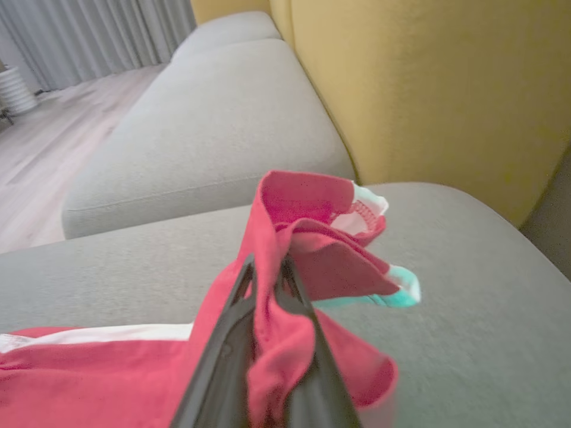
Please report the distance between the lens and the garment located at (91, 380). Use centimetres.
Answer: 16.4 centimetres.
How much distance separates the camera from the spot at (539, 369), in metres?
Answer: 0.191 metres.
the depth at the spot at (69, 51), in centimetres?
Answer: 296.0 centimetres.
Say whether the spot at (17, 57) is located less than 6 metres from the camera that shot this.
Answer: Yes.
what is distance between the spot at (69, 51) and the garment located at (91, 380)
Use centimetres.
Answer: 394.6 centimetres.
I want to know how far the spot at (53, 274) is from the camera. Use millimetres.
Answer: 307 millimetres.
